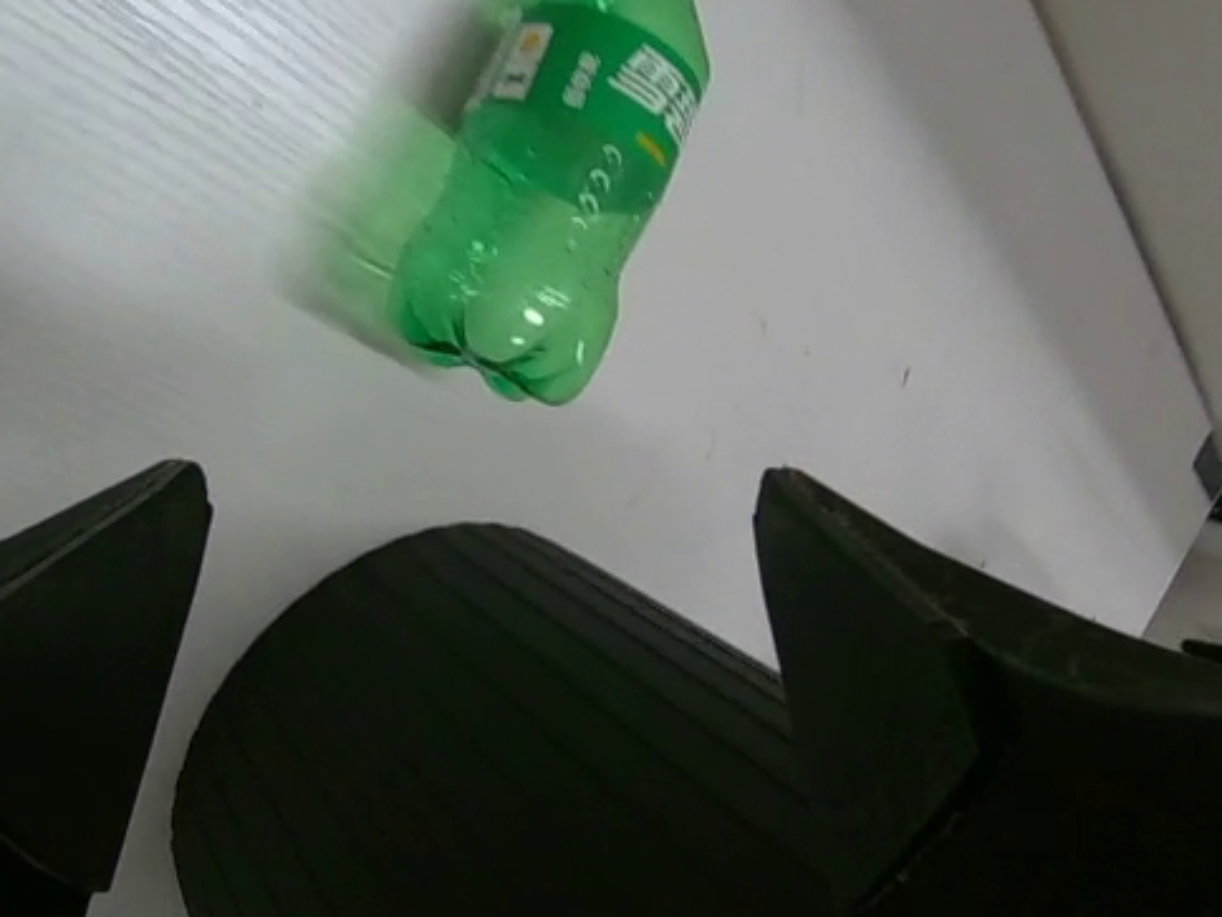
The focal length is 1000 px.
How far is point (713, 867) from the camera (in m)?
0.204
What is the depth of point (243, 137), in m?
0.261
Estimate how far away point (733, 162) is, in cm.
37.4
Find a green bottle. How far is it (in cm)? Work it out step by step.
Location: (584, 107)
Opposite edges: (481, 81), (673, 166)
Size in the image = √((673 - 481)² + (166 - 81)²) = 210 px
Physical size ≈ 5.7 cm
Distance from the camera = focal length × physical size / size in the image = 1000 × 5.7 / 210 = 27.1 cm
